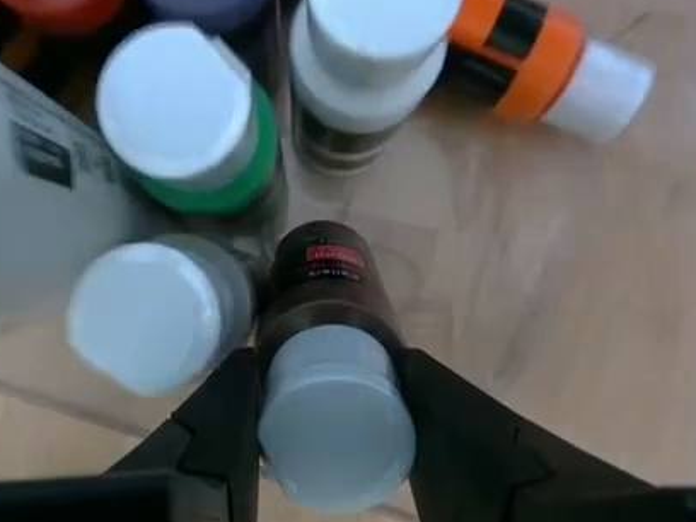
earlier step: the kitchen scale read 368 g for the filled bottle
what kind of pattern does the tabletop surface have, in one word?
woodgrain
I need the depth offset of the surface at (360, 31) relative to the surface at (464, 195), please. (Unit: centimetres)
-10.7 cm
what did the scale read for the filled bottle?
the scale read 368 g.
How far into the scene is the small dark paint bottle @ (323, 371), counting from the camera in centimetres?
8.3 cm
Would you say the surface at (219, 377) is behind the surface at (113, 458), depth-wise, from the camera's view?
Nope
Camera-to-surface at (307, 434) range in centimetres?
8.3 cm
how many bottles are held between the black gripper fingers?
there's one bottle between the fingers.
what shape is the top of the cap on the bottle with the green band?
the top of that cap is round.
